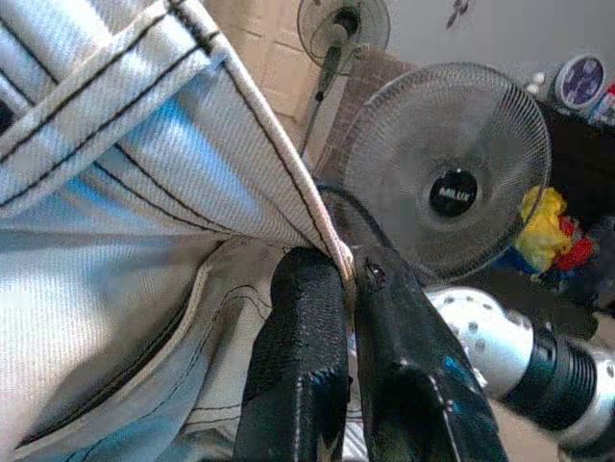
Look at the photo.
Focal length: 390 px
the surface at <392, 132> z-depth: 78.5cm
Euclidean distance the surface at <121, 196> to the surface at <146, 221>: 0.8cm
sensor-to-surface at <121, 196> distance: 7.1cm
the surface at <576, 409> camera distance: 24.1cm
